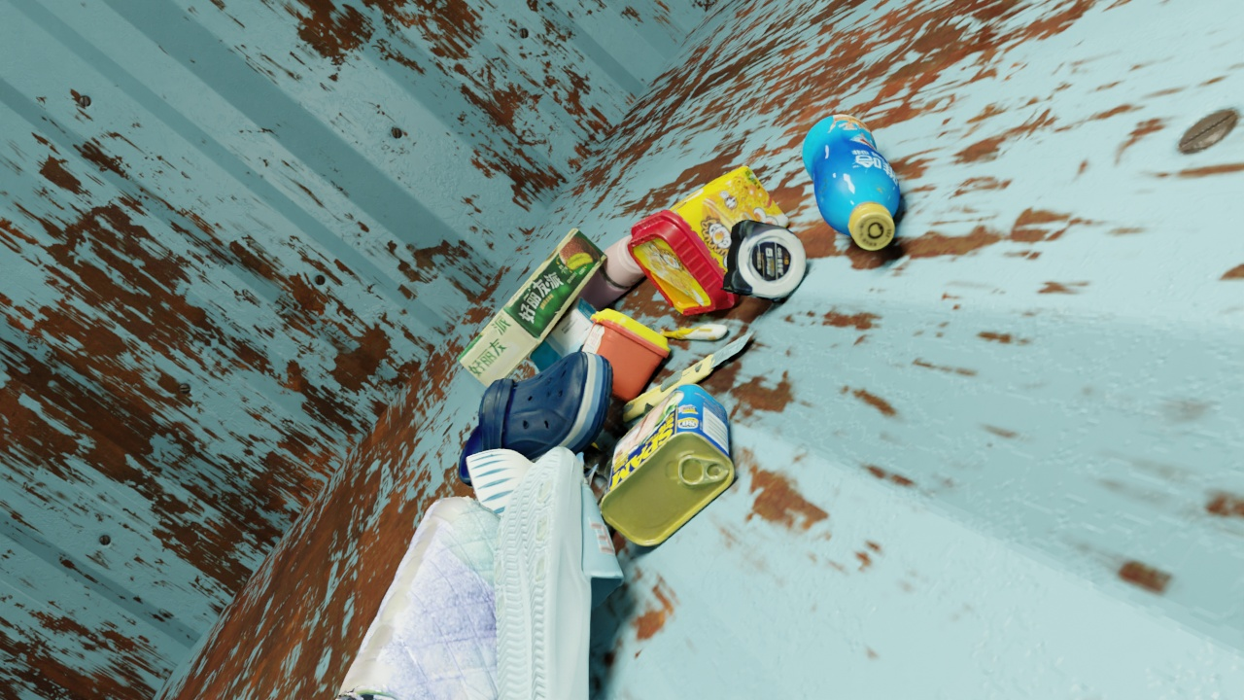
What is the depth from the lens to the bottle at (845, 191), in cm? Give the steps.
Opposite edges: (832, 115), (876, 250)
True span across the view ≈ 11.6 cm
Span in the image = √((876 − 832)² + (250 − 115)²) = 142 px
Focal length ≈ 890 px
Distance from the camera = focal length × true span / span in the image = 890 × 11.6 / 142 = 72.7 cm
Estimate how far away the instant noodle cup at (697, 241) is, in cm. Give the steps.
Opposite edges: (656, 288), (774, 201)
True span across the view ≈ 14.7 cm
Span in the image = √((774 − 656)² + (288 − 201)²) = 147 px
Distance from the camera = focal length × true span / span in the image = 890 × 14.7 / 147 = 89.0 cm
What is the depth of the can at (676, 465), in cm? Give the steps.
Opposite edges: (604, 520), (727, 414)
True span across the view ≈ 12.2 cm
Span in the image = √((727 − 604)² + (520 − 414)²) = 162 px
Distance from the camera = focal length × true span / span in the image = 890 × 12.2 / 162 = 67.0 cm
